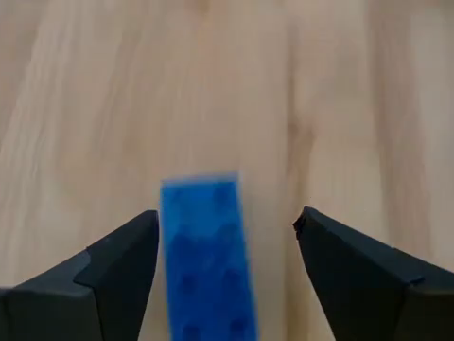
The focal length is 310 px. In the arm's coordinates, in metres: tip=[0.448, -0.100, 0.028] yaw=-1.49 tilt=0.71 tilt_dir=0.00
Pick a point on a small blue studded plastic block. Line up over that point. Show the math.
Small blue studded plastic block: pixel (207, 260)
Going straight down, the gripper lands at: (224, 232)
Offset right in the picture ≈ -0.007 m
Offset up in the picture ≈ -0.010 m
Picture right, in the arm's axes = (cos(yaw), sin(yaw)) = (cos(-1.49), sin(-1.49)) = (0.081, -0.997)
Picture up, in the arm's axes = (-sin(yaw), cos(yaw)) = (0.997, 0.081)
Move = offset right × picture right + offset up × picture up = -0.007 × (0.081, -0.997) + (-0.010) × (0.997, 0.081) = (-0.011, 0.006) m
New position = tip + move = (0.448, -0.100) + (-0.011, 0.006) = (0.437, -0.094) m
Distance to move = √((-0.011)² + 0.006²) = 0.013 m
Already lined up (within 0.02 m)? 0.013 < 0.02, so yes
